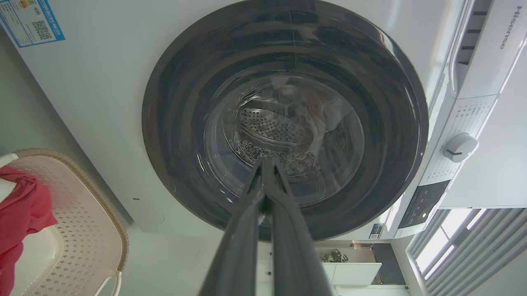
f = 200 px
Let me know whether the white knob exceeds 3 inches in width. No.
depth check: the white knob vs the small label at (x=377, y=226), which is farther I'd go with the small label.
